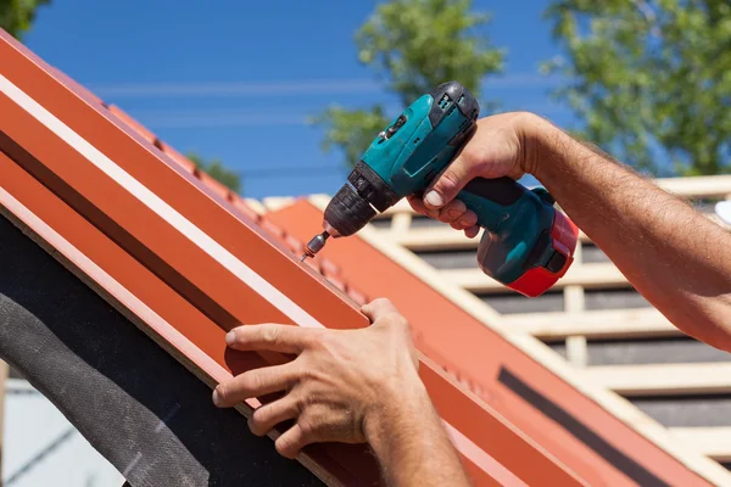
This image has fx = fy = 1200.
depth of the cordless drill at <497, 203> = 1.24 meters
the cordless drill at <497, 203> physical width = 0.23 meters
